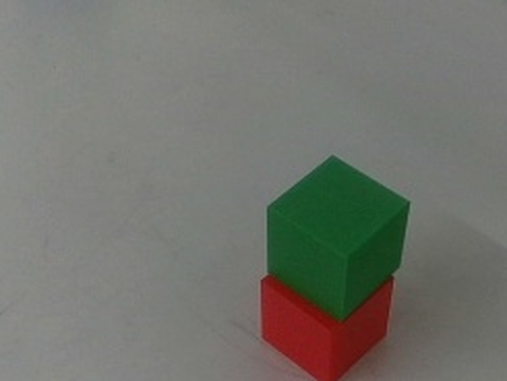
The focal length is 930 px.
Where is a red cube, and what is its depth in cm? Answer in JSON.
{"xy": [323, 342], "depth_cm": 47.2}
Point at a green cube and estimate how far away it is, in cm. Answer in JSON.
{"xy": [338, 218], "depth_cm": 42.9}
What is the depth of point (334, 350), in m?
0.476
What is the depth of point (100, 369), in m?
0.494
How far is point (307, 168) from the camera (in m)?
0.607
